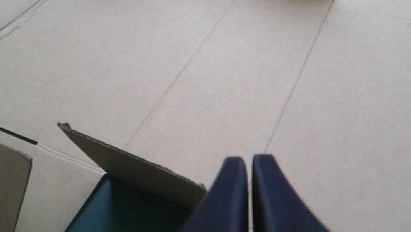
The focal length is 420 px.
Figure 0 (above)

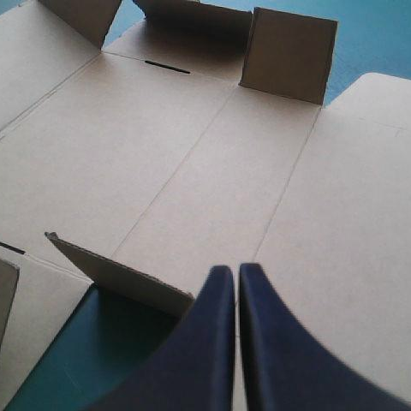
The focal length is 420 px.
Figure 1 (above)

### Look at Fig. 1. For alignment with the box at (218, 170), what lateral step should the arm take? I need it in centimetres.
left 1.2

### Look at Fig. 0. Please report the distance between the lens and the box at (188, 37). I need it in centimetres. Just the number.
41.0

